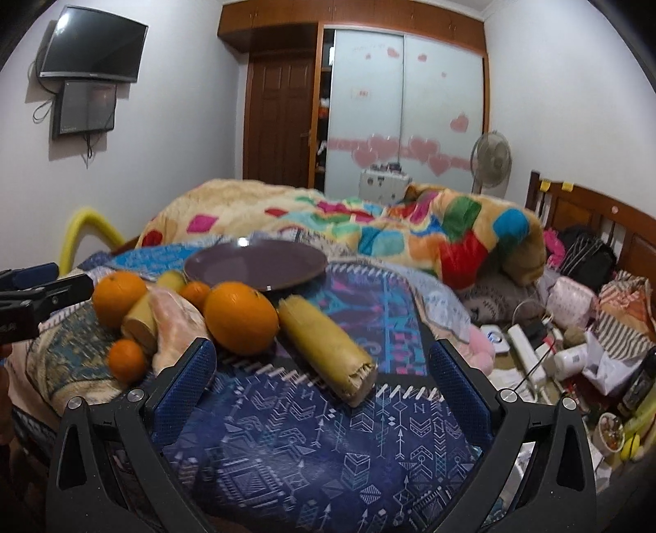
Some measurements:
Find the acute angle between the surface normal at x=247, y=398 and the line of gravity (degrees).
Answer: 0
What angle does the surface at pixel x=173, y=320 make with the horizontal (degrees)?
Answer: 18
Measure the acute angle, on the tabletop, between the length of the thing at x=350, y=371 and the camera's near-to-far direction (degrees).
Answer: 37
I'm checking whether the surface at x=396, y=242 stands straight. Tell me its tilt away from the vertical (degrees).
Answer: 71
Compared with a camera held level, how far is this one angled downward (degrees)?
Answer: 22
